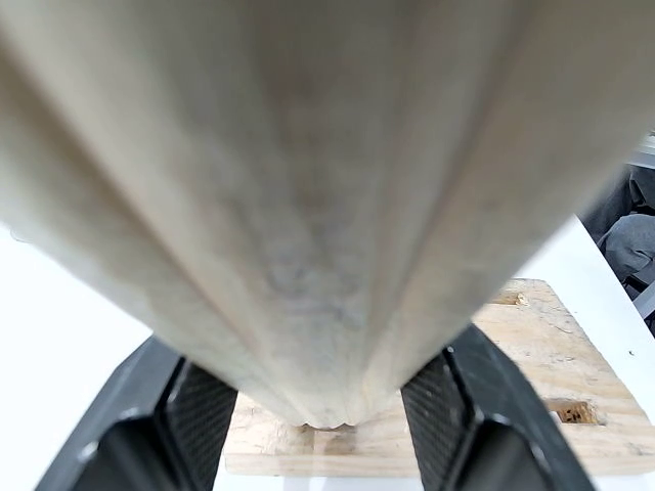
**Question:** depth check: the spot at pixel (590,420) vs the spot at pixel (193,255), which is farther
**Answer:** spot at pixel (590,420)

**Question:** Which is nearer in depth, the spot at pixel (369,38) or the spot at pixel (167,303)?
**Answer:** spot at pixel (369,38)

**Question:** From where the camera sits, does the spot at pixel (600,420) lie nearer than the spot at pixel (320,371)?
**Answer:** No.

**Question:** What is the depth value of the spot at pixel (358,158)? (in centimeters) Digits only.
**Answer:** 3.3

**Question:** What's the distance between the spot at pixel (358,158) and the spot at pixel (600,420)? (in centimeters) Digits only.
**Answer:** 16.4

